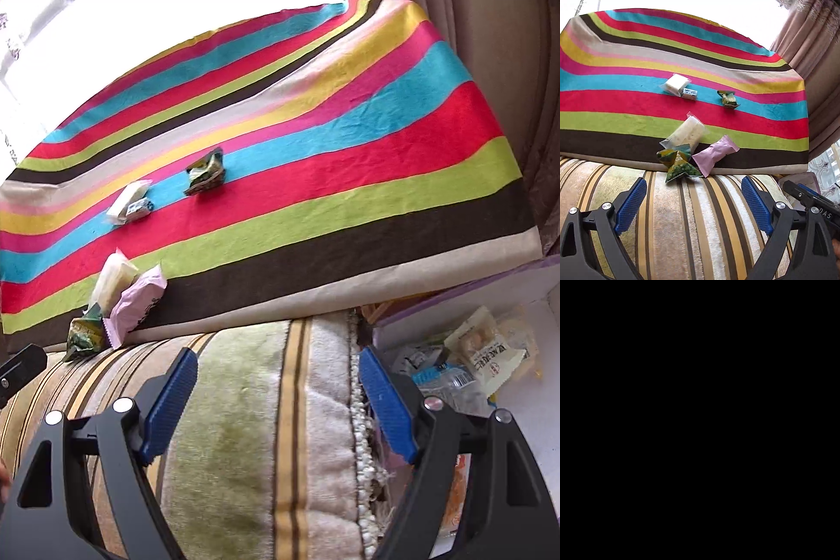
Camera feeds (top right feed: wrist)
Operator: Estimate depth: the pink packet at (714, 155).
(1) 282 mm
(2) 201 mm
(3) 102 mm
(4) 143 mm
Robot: 2
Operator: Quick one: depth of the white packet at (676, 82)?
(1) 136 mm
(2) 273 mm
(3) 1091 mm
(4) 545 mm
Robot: 2
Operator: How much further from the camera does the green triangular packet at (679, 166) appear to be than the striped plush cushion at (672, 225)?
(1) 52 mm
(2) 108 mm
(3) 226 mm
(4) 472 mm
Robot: 1
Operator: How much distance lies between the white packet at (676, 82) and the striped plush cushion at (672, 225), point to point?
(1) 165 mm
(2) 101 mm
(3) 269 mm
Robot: 3
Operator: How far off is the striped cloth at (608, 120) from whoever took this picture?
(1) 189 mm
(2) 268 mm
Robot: 1
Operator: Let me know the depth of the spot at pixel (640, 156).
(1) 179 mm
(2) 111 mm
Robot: 1
